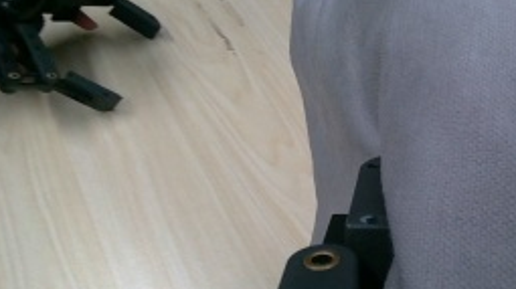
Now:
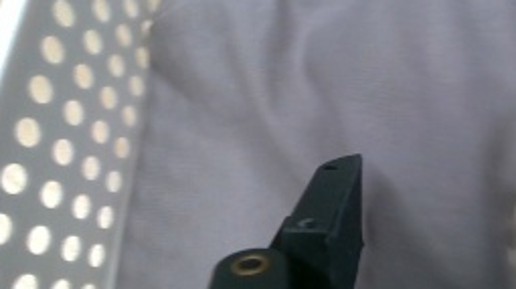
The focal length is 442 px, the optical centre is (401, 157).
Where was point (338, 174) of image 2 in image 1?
on the gripper
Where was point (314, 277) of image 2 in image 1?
on the gripper
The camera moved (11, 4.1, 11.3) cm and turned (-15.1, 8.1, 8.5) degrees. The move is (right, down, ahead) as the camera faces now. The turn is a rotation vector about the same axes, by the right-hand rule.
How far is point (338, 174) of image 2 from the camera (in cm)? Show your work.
Match in image 1: it moves with the camera, so can't triangulate
Depth by eye ≈ 9.2 cm
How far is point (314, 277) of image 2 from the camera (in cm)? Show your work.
Match in image 1: it moves with the camera, so can't triangulate
Depth by eye ≈ 7.2 cm
